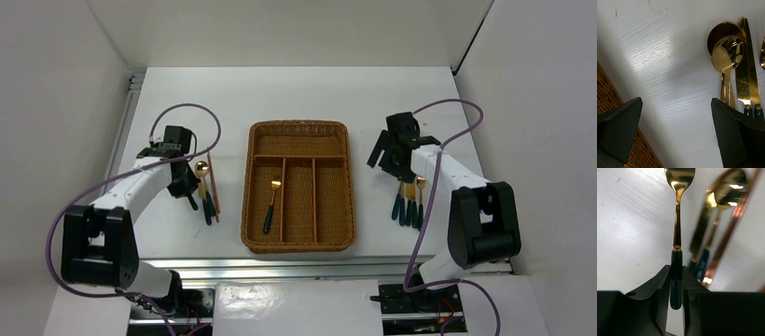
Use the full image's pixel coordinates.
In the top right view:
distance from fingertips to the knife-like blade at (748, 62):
101 mm
